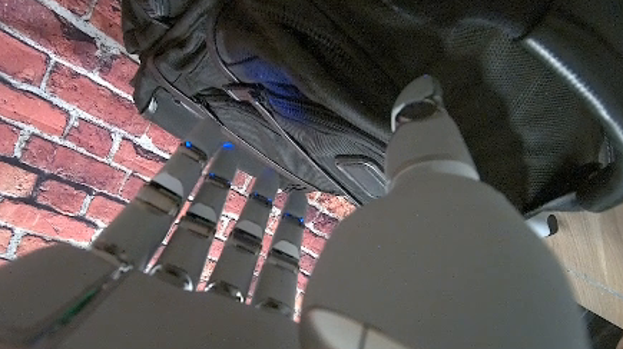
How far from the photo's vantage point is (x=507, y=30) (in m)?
0.116

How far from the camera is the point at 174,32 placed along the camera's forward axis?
24.7cm

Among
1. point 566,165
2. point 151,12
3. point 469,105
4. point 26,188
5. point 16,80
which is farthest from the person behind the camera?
point 26,188

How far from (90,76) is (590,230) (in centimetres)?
78.5

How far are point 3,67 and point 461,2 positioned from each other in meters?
0.682

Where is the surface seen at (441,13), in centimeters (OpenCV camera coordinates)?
(4.2, -4.9, 12.2)

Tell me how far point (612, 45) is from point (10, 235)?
86.4 cm

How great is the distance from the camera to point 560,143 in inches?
7.34

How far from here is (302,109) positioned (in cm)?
17.4

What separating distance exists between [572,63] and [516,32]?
1.8 cm

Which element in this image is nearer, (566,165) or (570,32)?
(570,32)

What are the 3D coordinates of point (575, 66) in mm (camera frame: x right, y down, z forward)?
(78, -29, 114)

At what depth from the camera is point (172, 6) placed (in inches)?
9.35

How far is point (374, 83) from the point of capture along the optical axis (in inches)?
5.86

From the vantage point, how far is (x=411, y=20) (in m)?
0.129

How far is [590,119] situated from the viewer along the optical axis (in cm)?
18.1

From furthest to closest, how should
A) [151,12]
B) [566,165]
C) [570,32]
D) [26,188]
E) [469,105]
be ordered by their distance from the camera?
1. [26,188]
2. [151,12]
3. [566,165]
4. [469,105]
5. [570,32]

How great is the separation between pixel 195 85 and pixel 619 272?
1.832 ft

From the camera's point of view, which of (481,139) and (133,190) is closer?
(481,139)

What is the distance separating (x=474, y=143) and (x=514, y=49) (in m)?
0.049

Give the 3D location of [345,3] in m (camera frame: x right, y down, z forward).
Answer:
(0.011, -0.056, 0.125)

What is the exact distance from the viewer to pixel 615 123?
0.119 meters

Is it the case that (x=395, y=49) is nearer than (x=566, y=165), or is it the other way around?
(x=395, y=49)
